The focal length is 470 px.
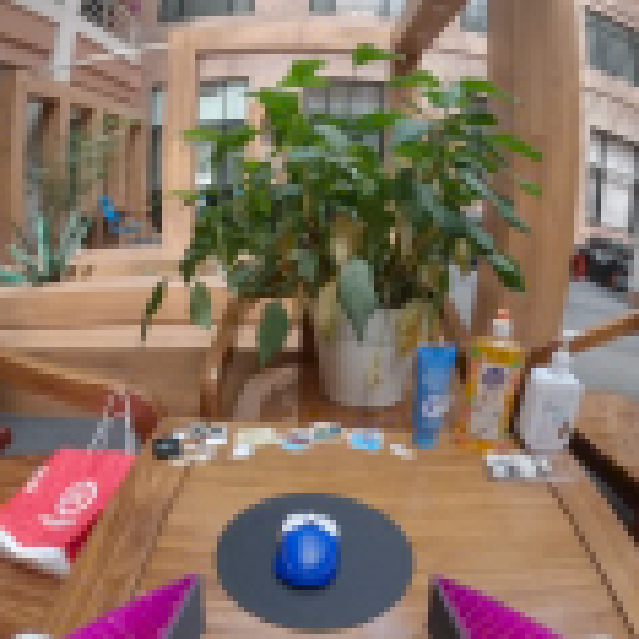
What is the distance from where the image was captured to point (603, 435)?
1119 mm

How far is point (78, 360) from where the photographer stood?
5.654ft

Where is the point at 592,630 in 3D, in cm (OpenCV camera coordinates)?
(28.1, 29.4, 33.7)

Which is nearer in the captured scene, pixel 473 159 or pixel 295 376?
pixel 473 159

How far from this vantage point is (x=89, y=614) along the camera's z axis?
344 mm

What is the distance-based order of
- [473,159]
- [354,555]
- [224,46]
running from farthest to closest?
[224,46]
[473,159]
[354,555]

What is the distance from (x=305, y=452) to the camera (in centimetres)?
66.6

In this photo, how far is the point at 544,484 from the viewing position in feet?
1.957

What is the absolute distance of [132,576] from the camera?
0.402m

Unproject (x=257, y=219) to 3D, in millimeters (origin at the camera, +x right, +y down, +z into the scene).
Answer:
(-168, -280, 1279)

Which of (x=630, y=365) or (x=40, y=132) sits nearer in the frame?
(x=630, y=365)

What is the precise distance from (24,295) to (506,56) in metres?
2.509

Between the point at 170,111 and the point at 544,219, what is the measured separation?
3.904 metres

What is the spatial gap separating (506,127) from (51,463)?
1885 millimetres

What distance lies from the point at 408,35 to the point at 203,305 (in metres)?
3.669

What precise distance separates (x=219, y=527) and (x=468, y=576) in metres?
0.284

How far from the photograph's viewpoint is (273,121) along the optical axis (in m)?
1.048

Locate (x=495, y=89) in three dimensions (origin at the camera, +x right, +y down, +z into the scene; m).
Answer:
(0.380, -0.529, 0.907)

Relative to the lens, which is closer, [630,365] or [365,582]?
[365,582]

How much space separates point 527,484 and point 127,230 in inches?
272.24

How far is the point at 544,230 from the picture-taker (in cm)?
163.7

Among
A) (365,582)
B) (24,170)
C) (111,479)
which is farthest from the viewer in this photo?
(24,170)

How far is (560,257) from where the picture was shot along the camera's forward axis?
1659 mm
